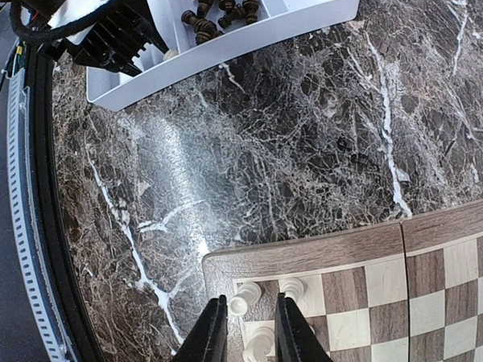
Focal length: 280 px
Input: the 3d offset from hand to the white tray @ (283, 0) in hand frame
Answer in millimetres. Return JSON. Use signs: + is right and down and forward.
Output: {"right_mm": 31, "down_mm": -134, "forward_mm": 213}
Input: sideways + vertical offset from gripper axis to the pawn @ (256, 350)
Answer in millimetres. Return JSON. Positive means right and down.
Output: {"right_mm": 4, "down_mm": 86}
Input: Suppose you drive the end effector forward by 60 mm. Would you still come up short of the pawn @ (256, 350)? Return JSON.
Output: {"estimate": false}
